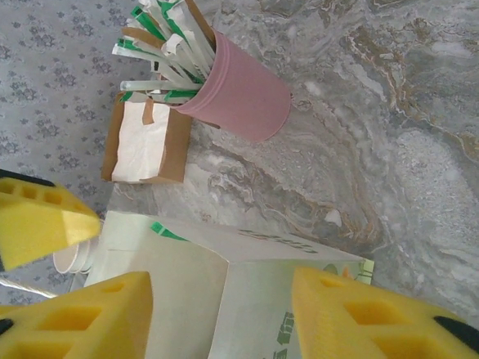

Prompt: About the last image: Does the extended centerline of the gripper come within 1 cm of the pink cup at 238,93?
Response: No.

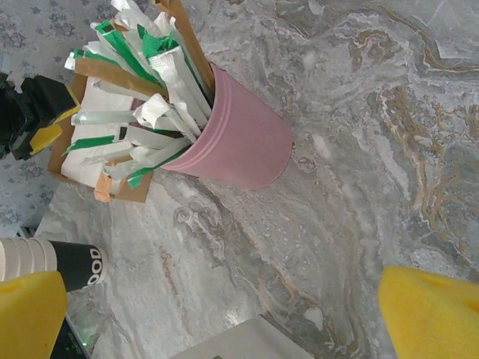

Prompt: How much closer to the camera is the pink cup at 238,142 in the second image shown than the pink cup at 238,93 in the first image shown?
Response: 9.9 cm.

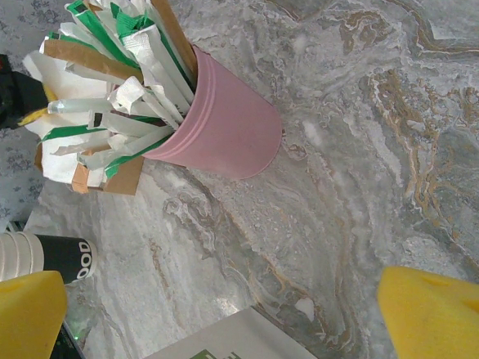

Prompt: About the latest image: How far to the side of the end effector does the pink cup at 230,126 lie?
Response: 1.0 cm right.

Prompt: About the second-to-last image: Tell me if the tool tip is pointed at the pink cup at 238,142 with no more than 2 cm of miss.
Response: No.

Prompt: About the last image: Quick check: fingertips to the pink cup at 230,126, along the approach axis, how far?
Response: 19.9 cm.

